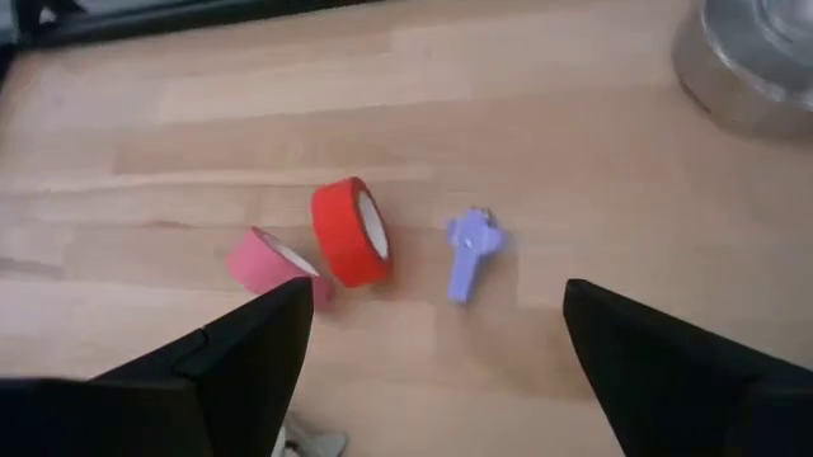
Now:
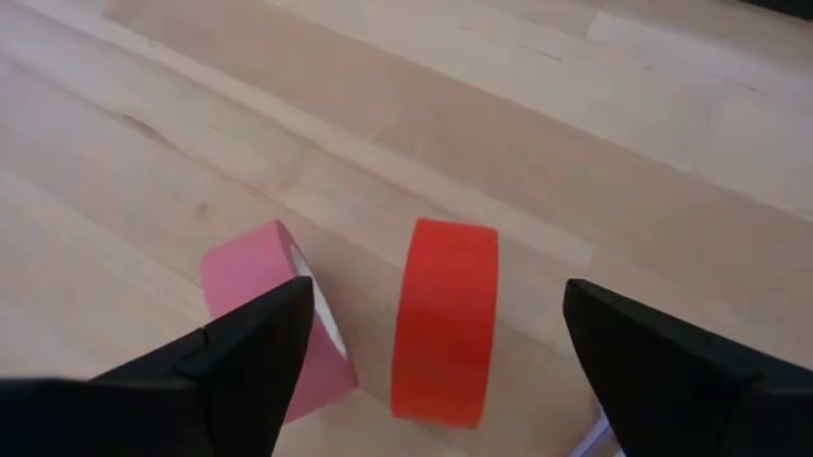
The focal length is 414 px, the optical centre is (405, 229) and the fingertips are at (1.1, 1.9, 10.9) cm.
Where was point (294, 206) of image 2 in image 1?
[268, 223]
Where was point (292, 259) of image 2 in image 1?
[273, 247]
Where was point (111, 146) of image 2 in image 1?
[152, 243]
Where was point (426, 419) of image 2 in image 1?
[367, 282]
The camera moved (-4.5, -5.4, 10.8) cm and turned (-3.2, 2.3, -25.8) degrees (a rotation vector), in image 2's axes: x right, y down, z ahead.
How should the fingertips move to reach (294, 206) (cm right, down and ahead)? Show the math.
In image 1: (268, 223)
Lens distortion: small
Without the rotation = (268, 223) rotated by (3.2, -2.3, 25.8) degrees = (271, 136)
Shift in y = 136 − 206 = -70 px
Pixels from centre = 136 − 229 = -93 px
Depth = (focal length × move down − pixels from centre × move ahead) / shift = (414 × (-5.4) − (-93) × 10.8) / (-70) = (-2235.6 − (-1004.4)) / (-70) = -1231.2 / (-70) = 17.6 cm
Right of the camera = (x − centre x) × depth / focal length = (294 − 405) × 17.6 / 414 = -4.7 cm
Down from the camera = (y − centre y) × depth / focal length = (206 − 229) × 17.6 / 414 = -1.0 cm
From the fingertips = (right, down, depth) − fingertips = (-4.7, -1.0, 17.6) − (1.1, 1.9, 10.9) = (-5.8, -2.9, 6.7) cm
Between the fingers? no
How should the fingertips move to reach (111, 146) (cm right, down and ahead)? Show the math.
In image 1: (152, 243)
Lens distortion: small
Without the rotation = (152, 243) rotated by (3.2, -2.3, 25.8) degrees = (152, 102)
Shift in y = 102 − 146 = -44 px
Pixels from centre = 102 − 229 = -127 px
Depth = (focal length × move down − pixels from centre × move ahead) / shift = (414 × (-5.4) − (-127) × 10.8) / (-44) = (-2235.6 − (-1371.6)) / (-44) = -864 / (-44) = 19.6 cm
Right of the camera ≈ -14.2 cm
Down from the camera ≈ -4.0 cm
From the fingertips = (right, down, depth) − fingertips = (-14.2, -4.0, 19.6) − (1.1, 1.9, 10.9) = (-15.3, -5.9, 8.7) cm
Between the fingers? no
